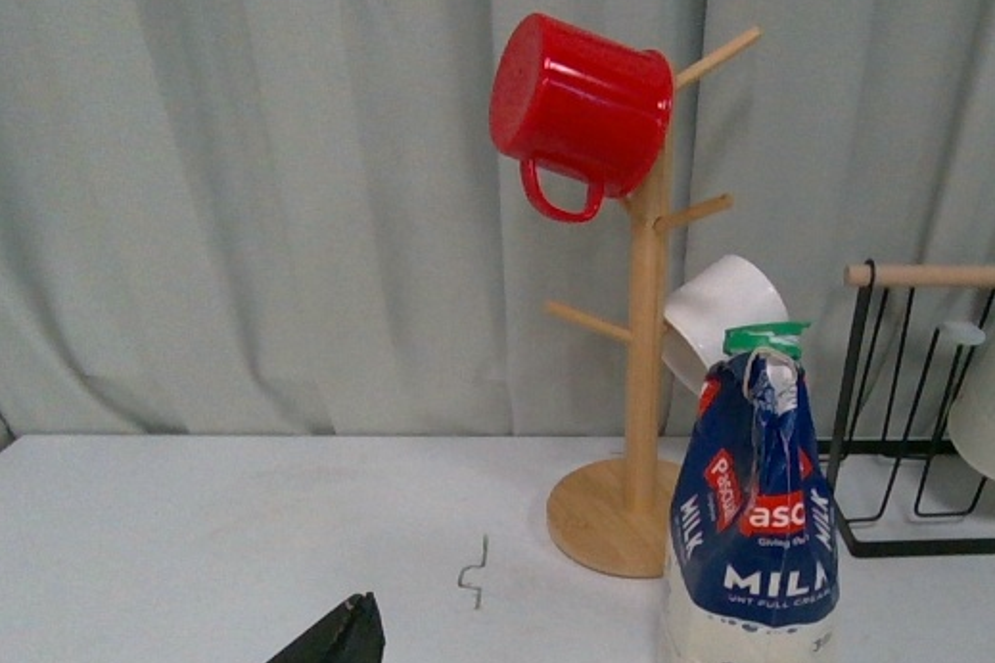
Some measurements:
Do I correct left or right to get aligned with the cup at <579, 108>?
left
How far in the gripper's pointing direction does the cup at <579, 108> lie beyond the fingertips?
31.0 centimeters
